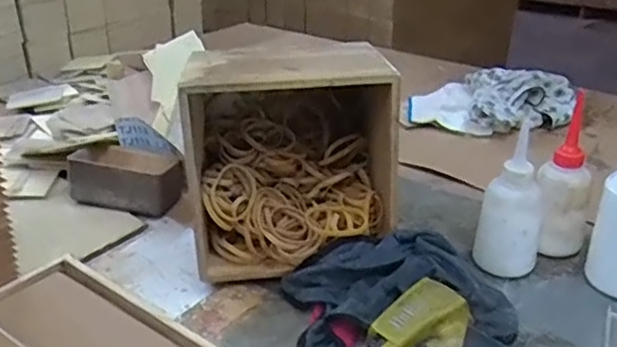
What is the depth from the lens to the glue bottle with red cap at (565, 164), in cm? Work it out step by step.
Opposite edges: (578, 90), (580, 248)
Physical size parallel to the image plane ≈ 16.4 cm
Apparent size = √((580 - 578)² + (248 - 90)²) = 158 px
Focal length ≈ 600 px
Depth = focal length · physical size / apparent size = 600 · 16.4 / 158 = 62.3 cm
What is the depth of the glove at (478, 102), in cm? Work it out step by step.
Opposite edges: (402, 111), (575, 92)
Physical size parallel to the image plane ≈ 28.8 cm
Apparent size = √((575 - 402)² + (111 - 92)²) = 174 px
Depth = focal length · physical size / apparent size = 600 · 28.8 / 174 = 99.3 cm
